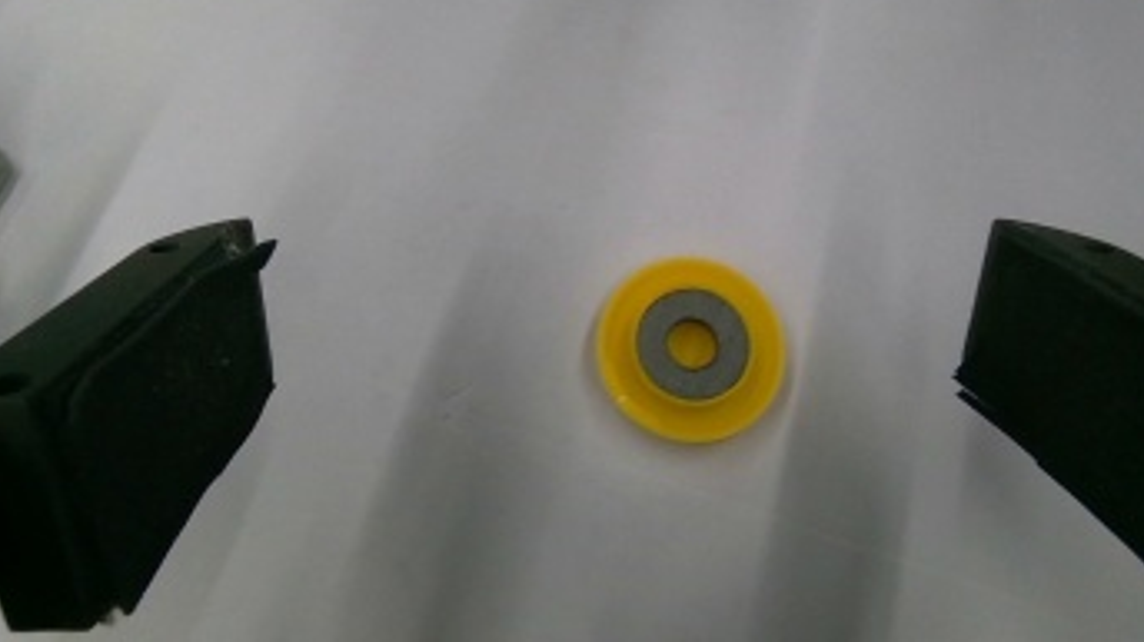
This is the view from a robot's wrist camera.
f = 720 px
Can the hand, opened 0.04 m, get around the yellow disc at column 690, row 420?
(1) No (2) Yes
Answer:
(2)
